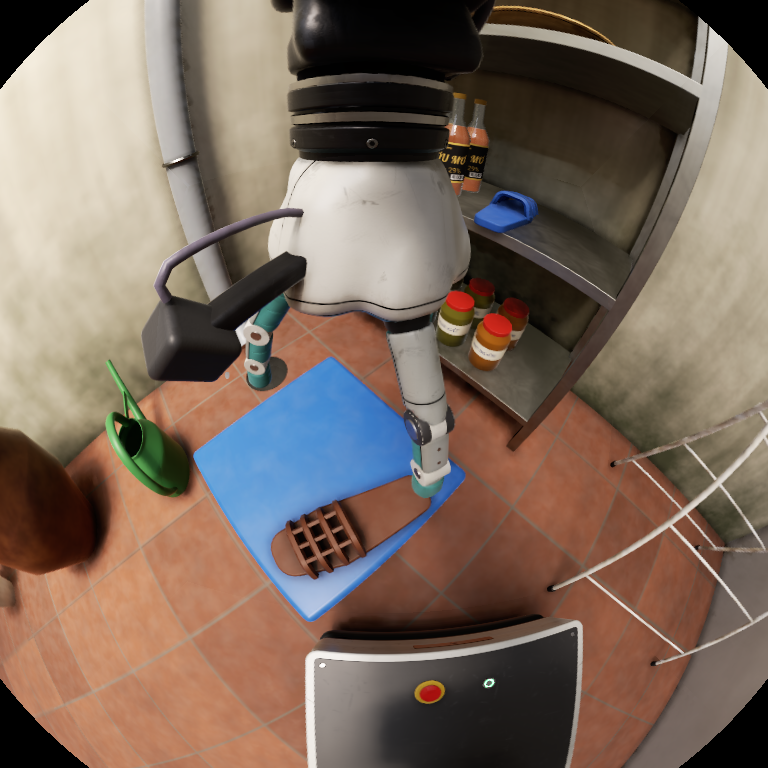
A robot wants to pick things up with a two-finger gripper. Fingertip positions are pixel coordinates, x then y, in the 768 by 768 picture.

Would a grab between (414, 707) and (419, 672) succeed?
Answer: No

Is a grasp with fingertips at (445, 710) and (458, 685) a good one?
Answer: No

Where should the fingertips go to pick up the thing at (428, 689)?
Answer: [[412, 699], [447, 685]]

